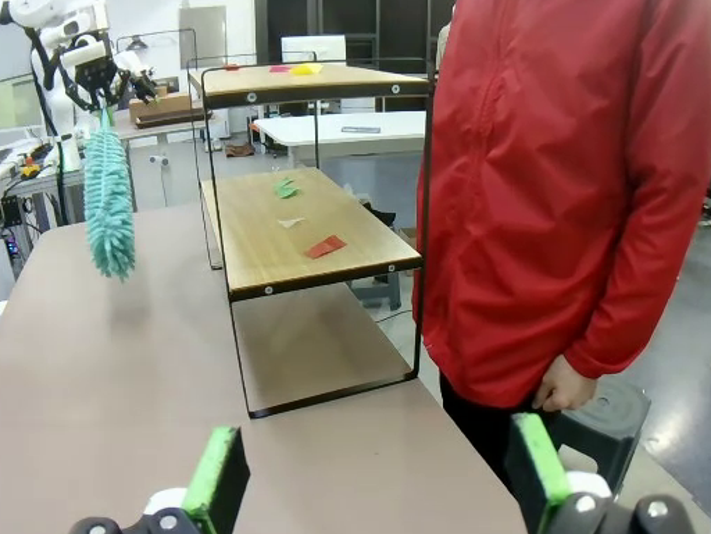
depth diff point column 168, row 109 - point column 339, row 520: 205.8 cm.
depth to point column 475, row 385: 63.6 cm.
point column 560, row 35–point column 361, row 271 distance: 32.5 cm.
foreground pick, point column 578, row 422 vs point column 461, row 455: Point column 461, row 455.
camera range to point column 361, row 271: 50.2 cm.
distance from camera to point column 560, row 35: 45.4 cm.
